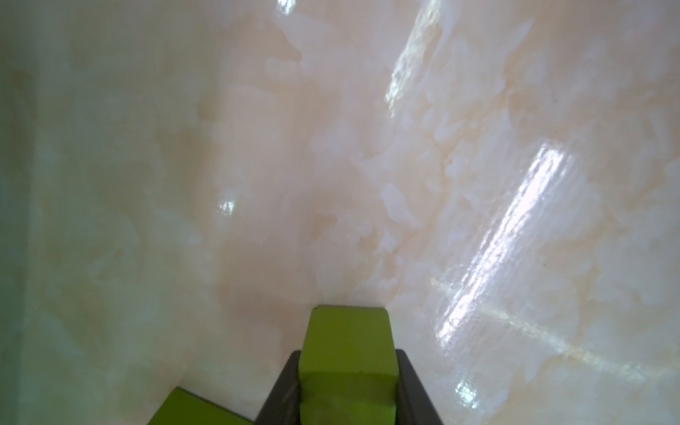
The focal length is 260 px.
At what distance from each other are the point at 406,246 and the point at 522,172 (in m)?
0.044

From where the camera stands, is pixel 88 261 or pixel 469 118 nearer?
pixel 469 118

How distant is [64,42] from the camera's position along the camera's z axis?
89 mm

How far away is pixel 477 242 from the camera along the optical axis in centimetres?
9.3

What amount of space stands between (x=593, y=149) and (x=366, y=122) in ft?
0.240

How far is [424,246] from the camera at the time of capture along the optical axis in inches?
3.73

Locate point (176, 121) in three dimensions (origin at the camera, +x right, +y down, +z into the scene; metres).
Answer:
(-0.056, -0.029, 0.092)

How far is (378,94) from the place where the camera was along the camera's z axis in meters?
0.084

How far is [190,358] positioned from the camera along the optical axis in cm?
11.7

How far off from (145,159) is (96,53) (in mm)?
34

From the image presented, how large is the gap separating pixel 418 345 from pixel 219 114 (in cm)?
11.0

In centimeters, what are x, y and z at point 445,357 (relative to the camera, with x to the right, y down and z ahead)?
(4.3, 5.6, 10.6)

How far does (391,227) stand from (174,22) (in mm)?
94

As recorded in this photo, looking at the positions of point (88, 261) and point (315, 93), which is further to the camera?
point (88, 261)

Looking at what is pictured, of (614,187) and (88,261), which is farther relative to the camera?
(88,261)

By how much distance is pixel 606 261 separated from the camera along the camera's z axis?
90 millimetres

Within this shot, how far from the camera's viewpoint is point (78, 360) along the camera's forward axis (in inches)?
4.87

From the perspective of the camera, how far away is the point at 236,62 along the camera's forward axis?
8.5 centimetres

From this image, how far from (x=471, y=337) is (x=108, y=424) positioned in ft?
0.586

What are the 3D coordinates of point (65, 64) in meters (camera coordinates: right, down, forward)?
(-0.092, -0.046, 0.090)

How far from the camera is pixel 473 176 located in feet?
0.286
